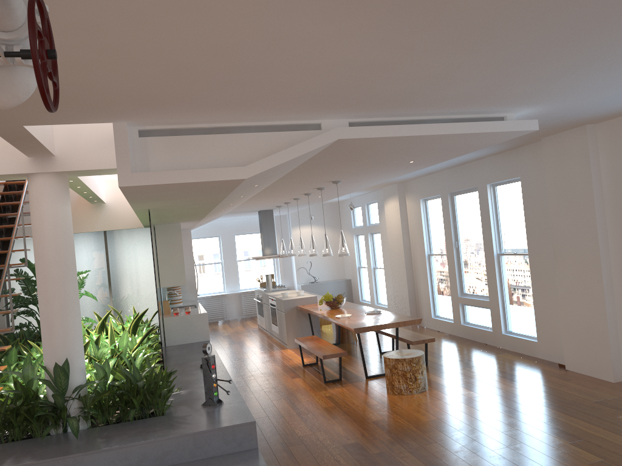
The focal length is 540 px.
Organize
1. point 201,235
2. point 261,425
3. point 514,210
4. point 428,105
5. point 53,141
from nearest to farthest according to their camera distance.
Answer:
point 428,105 → point 53,141 → point 261,425 → point 514,210 → point 201,235

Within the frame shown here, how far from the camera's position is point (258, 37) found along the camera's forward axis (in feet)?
7.95

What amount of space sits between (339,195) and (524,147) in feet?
11.4

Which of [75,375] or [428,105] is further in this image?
[75,375]

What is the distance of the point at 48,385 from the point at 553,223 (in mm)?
5475

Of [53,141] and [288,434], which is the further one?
[288,434]

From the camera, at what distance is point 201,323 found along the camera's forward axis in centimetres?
849

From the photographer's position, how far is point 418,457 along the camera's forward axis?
4215 mm

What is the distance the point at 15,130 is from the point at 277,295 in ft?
22.6

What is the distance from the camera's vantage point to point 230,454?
4.25m

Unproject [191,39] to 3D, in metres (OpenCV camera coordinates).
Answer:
(-0.53, -0.85, 2.37)

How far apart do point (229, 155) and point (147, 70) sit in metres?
1.34

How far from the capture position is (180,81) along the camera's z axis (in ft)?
9.64

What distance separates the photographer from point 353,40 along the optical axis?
8.45 feet

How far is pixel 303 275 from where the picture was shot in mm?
13660

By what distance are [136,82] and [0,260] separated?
4.66 meters

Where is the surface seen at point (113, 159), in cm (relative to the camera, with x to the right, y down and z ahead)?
(-173, -65, 472)

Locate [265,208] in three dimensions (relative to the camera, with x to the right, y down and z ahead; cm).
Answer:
(-91, -50, 1084)

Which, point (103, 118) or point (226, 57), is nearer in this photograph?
point (226, 57)

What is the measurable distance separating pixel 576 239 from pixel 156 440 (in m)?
4.72

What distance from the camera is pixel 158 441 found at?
13.6 ft

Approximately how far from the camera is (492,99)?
4074 millimetres

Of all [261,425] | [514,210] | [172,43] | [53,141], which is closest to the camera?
[172,43]
